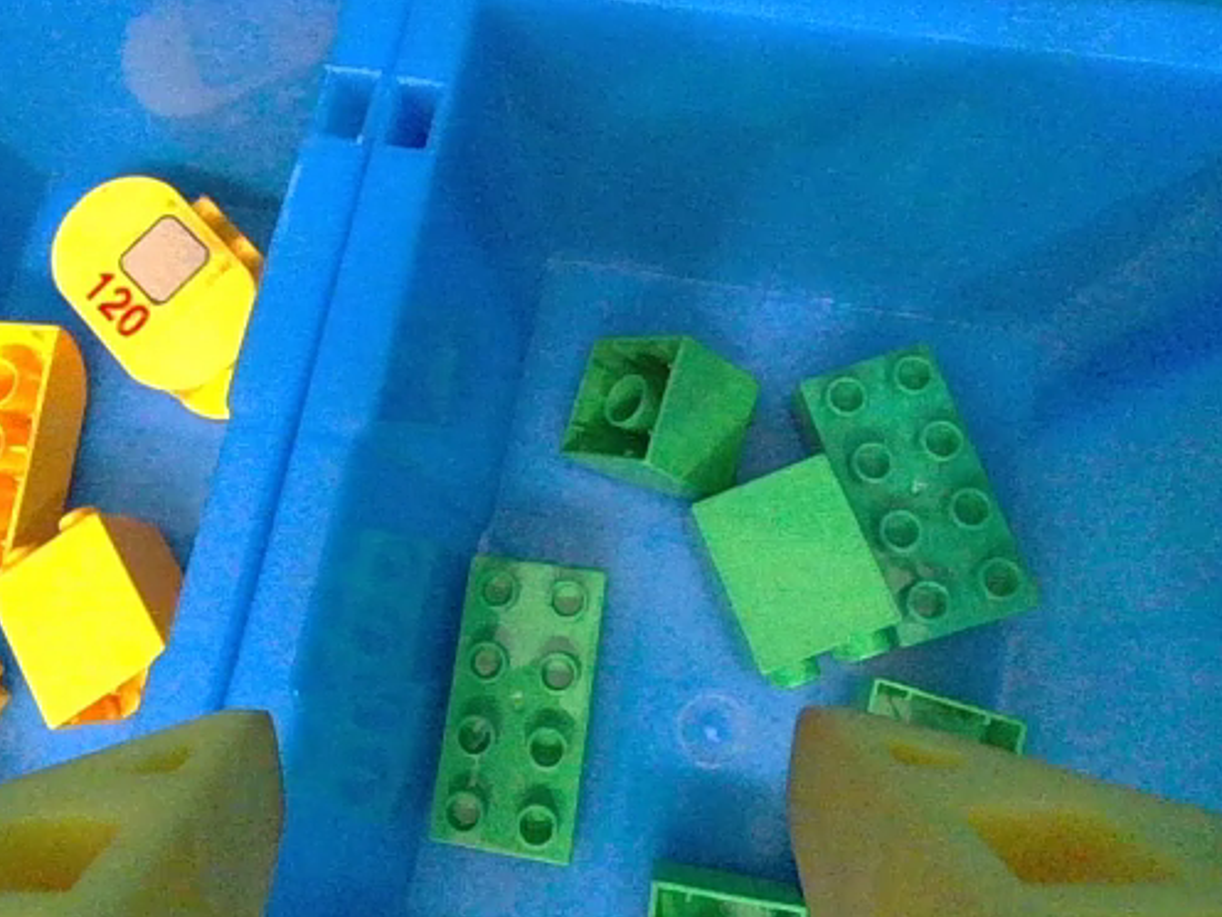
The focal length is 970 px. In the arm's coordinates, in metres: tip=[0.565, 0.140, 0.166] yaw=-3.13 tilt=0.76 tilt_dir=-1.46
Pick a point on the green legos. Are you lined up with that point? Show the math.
Green legos: pixel (521, 698)
Spot straight below the gripper: (586, 719)
Offset right in the image ≈ -0.014 m
Offset up in the image ≈ 0.005 m
Image right, in the arm's axes = (cos(yaw), sin(yaw)) = (cos(-3.13), sin(-3.13)) = (-1.000, -0.012)
Image up, in the arm's axes = (-sin(yaw), cos(yaw)) = (0.012, -1.000)
Move = offset right * image right + offset up * image up = -0.014 * (-1.000, -0.012) + 0.005 * (0.012, -1.000) = (0.014, -0.005) m
Target = tip + move = (0.565, 0.140) + (0.014, -0.005) = (0.579, 0.135) m
Length of the move = sqrt(0.014^2 + (-0.005)^2) = 0.015 m
Lined up (within 0.02 m)? 0.015 < 0.02, so yes
